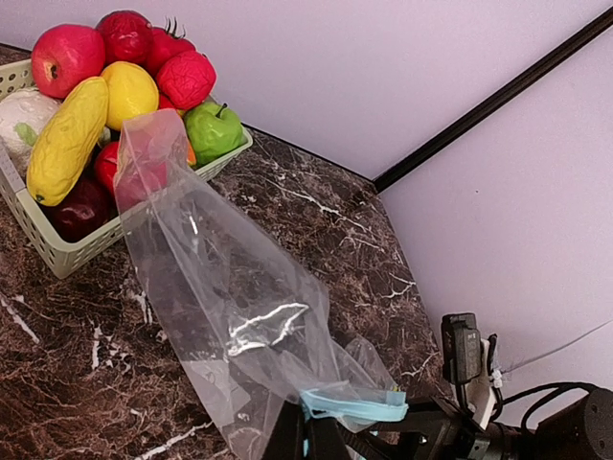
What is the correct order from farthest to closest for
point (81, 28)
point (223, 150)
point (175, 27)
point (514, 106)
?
point (514, 106) > point (175, 27) > point (223, 150) > point (81, 28)

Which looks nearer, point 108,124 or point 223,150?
point 108,124

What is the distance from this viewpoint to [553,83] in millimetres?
600

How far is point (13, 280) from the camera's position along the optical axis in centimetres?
21.0

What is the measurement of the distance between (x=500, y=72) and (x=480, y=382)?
29.66 inches

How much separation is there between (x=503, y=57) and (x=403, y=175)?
43.4 cm

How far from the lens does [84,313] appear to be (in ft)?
0.811

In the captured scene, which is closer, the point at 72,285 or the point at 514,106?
the point at 72,285

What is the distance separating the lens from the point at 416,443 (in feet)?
0.661

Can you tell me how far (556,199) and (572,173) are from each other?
0.242 feet

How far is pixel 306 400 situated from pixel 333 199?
0.604 m

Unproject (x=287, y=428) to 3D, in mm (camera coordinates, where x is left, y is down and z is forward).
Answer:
(3, 48, 70)

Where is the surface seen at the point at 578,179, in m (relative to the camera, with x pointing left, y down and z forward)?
(-0.634, -0.116, 0.547)

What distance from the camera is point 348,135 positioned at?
729 millimetres

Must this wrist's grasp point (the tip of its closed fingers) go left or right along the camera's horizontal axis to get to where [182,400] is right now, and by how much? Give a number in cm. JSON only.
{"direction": "left", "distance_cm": 11.2}

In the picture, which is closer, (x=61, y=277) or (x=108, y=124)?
(x=61, y=277)

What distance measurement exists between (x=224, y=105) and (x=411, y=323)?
542 mm

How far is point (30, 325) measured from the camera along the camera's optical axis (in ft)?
0.671

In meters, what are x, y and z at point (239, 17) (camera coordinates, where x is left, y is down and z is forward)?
(0.088, -0.319, 0.416)

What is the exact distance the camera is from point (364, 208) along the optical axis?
750 millimetres

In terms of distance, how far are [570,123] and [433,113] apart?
1.171 feet

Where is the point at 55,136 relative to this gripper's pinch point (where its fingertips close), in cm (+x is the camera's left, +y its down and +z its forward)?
(17.4, -12.1, 8.9)

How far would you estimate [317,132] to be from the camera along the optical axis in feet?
2.280

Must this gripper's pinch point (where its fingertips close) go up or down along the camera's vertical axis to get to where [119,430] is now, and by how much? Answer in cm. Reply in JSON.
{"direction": "down", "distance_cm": 11.5}

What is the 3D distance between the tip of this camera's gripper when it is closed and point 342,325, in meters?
0.409

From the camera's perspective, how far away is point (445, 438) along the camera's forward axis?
0.256 feet

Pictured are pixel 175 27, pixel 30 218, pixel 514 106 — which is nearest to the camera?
pixel 30 218
